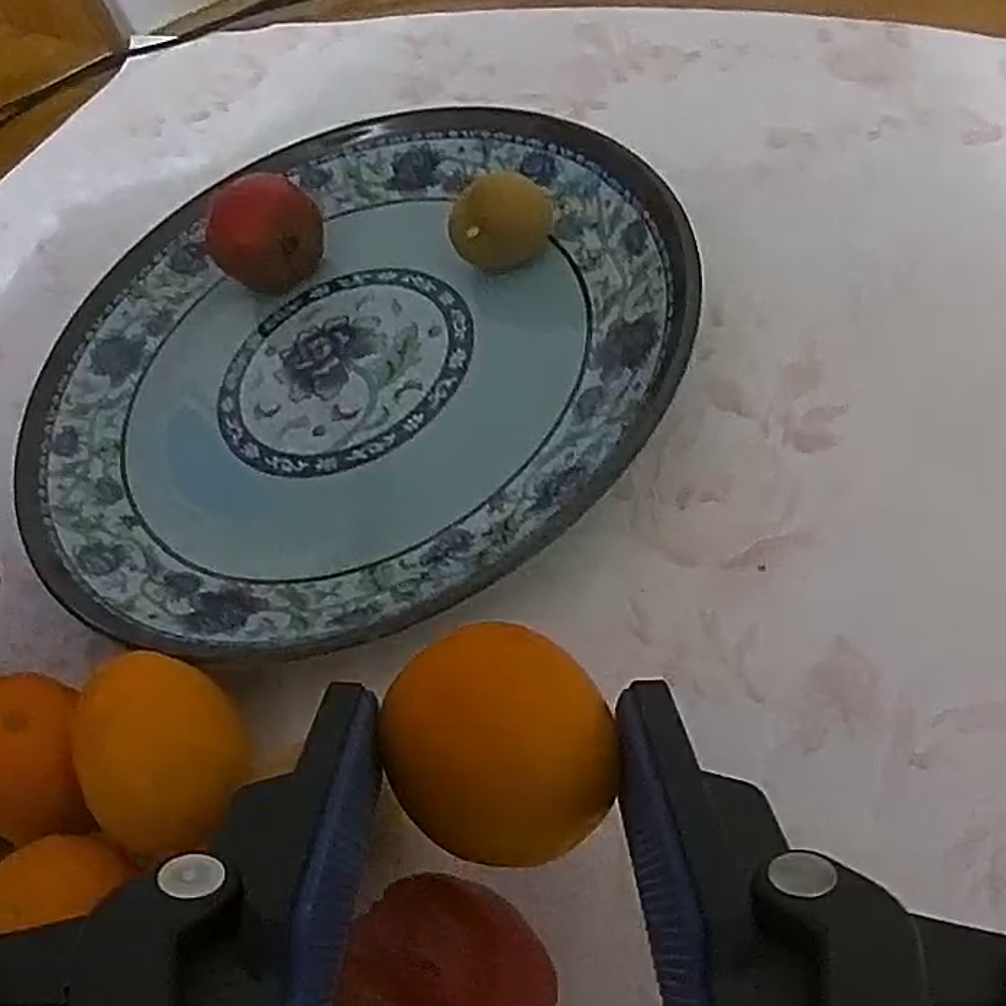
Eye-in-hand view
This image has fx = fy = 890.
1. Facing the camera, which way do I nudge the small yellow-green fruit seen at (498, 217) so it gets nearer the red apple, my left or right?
right
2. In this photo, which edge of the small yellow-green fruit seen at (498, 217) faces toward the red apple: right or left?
left
